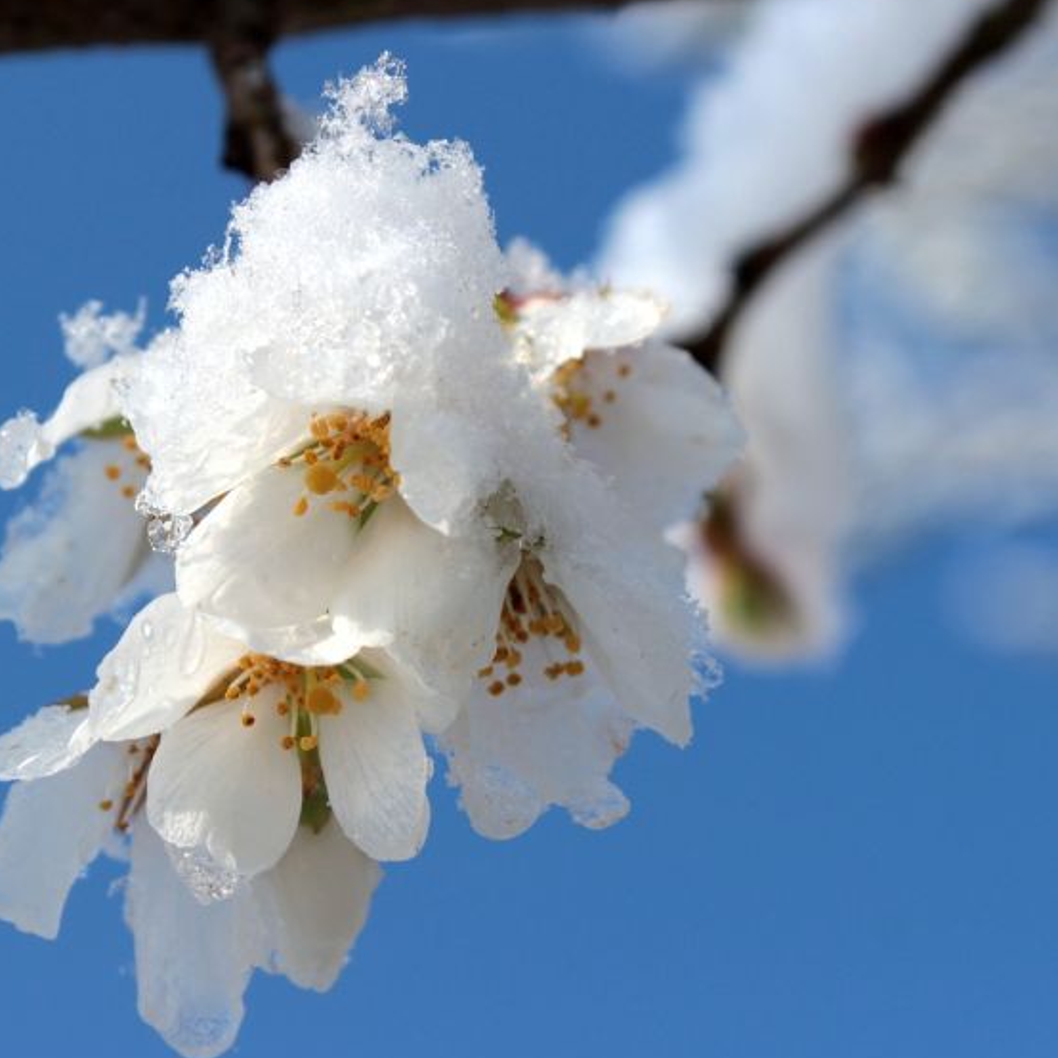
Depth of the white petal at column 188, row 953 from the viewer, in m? That's 0.150 meters.
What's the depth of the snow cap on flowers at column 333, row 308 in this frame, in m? Roughly 0.135 meters.
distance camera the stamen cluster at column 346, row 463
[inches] Maybe 5.5 inches.
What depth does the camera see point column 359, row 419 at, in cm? About 13.8 centimeters from the camera.
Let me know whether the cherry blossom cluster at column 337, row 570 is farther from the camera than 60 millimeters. Yes
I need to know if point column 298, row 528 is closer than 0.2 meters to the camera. Yes
